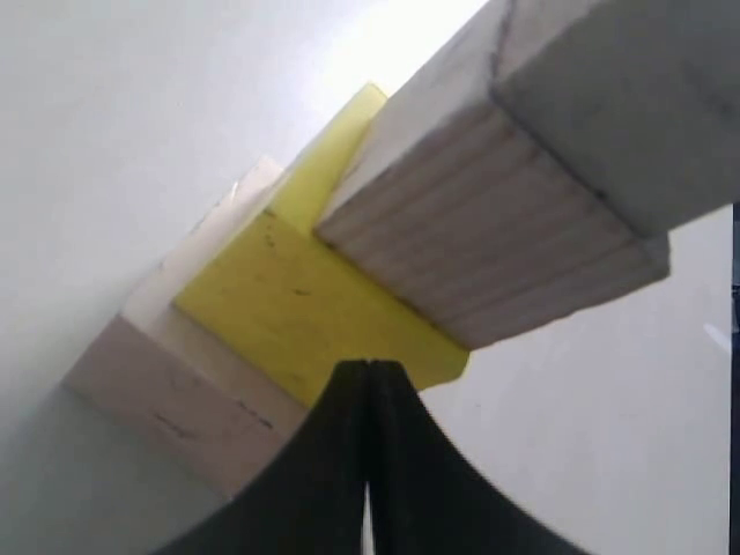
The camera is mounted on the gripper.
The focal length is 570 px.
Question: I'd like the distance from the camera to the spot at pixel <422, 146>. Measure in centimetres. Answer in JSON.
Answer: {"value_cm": 9.8}

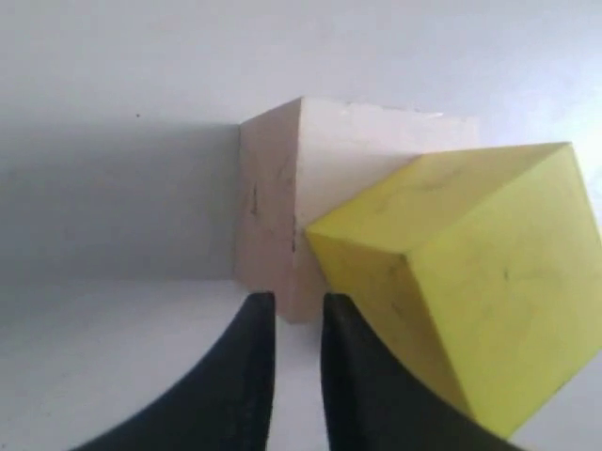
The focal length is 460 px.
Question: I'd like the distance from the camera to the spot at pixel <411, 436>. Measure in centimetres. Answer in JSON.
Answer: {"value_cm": 6.2}

